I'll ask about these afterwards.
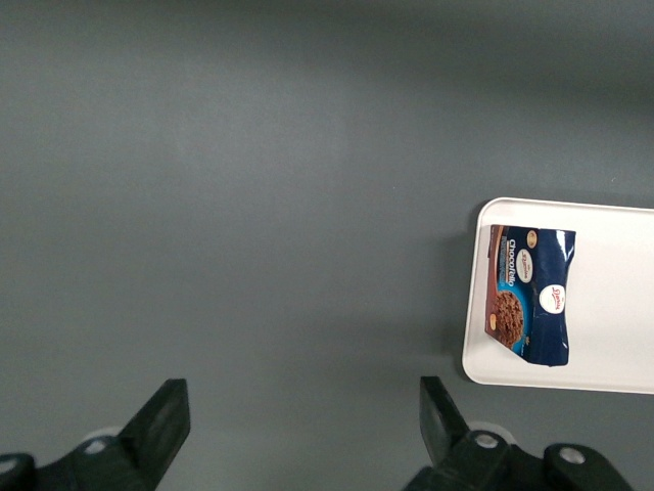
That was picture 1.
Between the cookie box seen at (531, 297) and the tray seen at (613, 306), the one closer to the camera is the cookie box.
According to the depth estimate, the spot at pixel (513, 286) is 46.2 cm from the camera.
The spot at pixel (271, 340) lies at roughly 54.7 cm from the camera.
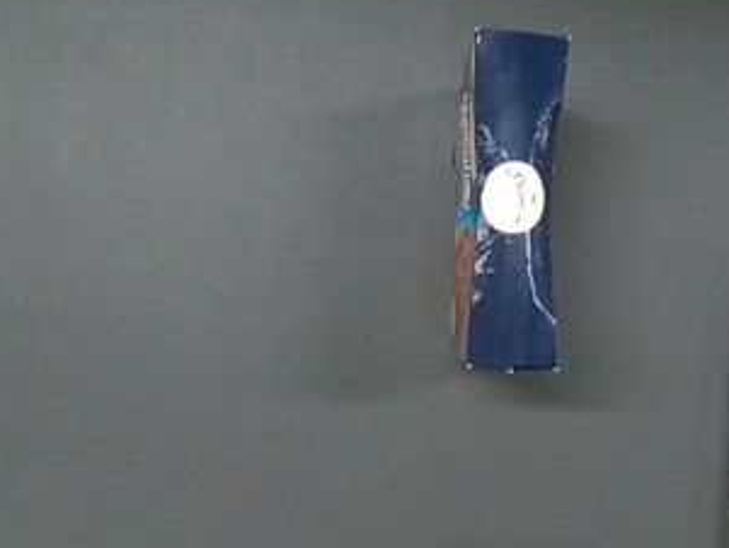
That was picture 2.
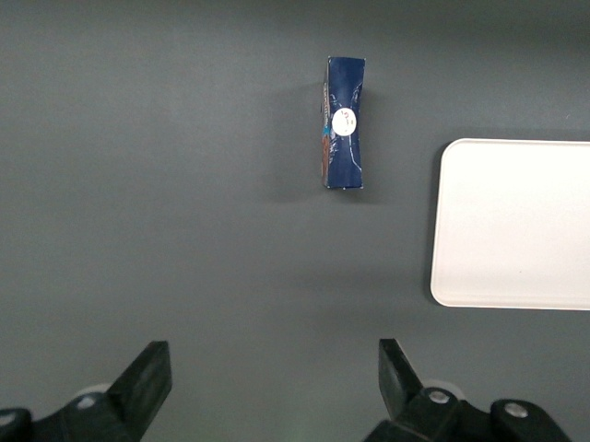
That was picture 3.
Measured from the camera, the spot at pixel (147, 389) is 12.8 cm away.
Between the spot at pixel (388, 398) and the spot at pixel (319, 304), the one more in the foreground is the spot at pixel (388, 398).
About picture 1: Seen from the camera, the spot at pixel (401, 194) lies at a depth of 52.1 cm.
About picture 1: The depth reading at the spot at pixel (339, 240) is 52.9 cm.
